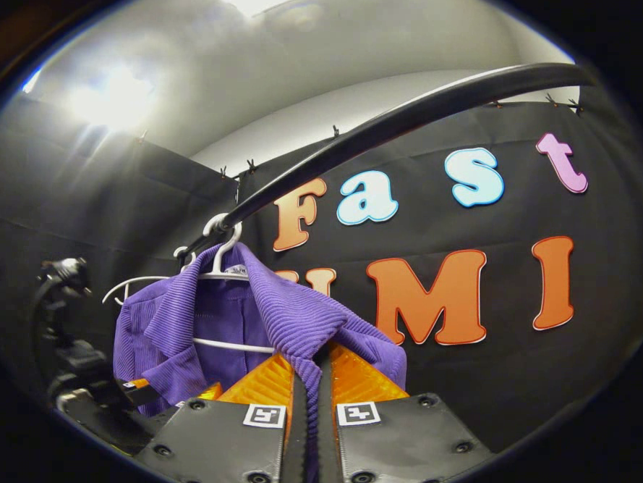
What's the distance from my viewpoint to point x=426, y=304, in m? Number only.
0.616
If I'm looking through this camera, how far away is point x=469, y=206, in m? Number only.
0.606
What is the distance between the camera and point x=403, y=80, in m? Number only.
1.342
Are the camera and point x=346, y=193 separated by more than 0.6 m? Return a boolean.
true
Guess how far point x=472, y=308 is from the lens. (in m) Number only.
0.532
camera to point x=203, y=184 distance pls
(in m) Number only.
1.191
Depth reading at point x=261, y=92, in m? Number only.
1.709
